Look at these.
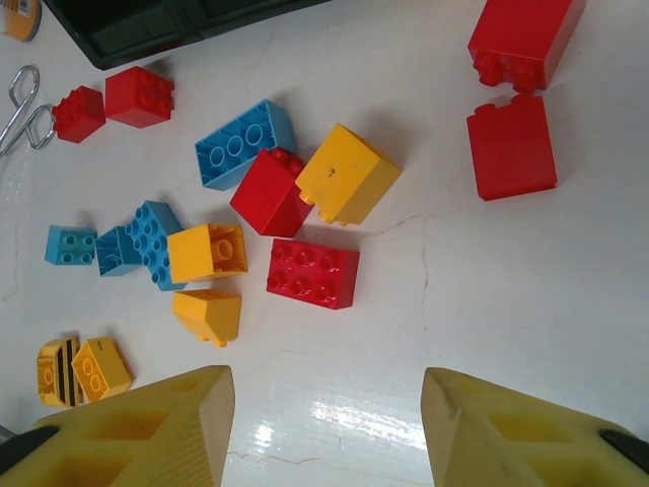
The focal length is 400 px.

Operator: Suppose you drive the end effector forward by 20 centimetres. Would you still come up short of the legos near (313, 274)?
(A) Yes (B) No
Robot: (B)
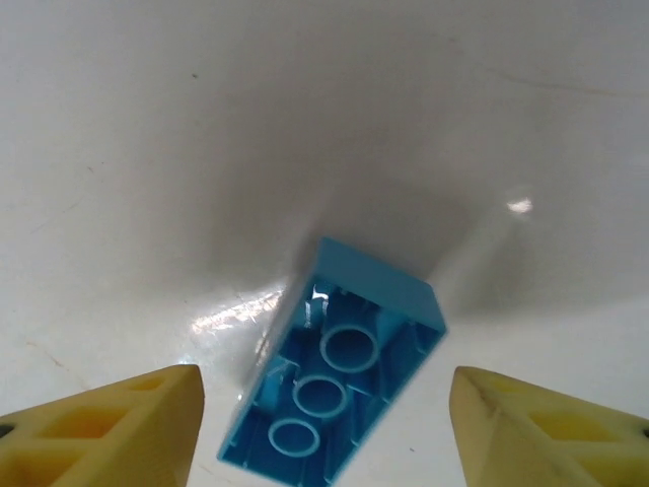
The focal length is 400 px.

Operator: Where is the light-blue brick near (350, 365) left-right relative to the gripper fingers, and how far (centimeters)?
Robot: Right: 0.5 centimetres.
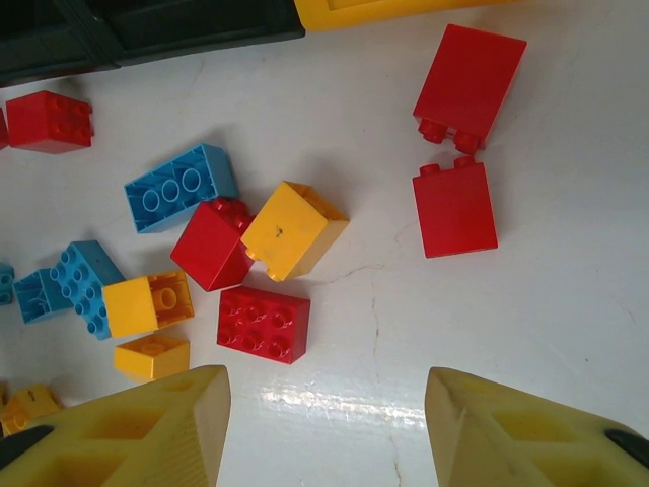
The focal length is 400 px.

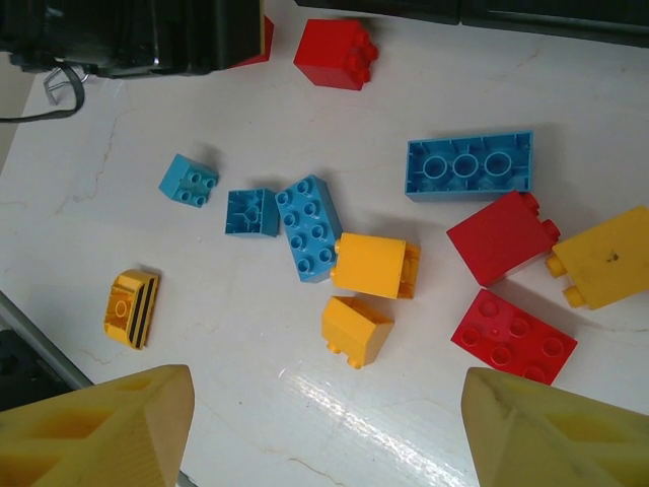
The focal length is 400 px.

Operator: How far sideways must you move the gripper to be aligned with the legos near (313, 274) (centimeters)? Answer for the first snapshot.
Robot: Left: 0.8 centimetres.
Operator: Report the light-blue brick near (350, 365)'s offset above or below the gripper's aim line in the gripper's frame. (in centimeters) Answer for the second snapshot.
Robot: Up: 0.7 centimetres.
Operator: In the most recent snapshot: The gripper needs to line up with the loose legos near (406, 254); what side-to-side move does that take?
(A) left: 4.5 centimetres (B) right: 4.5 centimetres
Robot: (B)
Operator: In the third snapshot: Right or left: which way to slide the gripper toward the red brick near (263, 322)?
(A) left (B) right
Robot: (A)
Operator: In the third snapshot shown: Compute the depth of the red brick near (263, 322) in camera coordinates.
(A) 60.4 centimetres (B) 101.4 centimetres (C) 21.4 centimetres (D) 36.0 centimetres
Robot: (C)
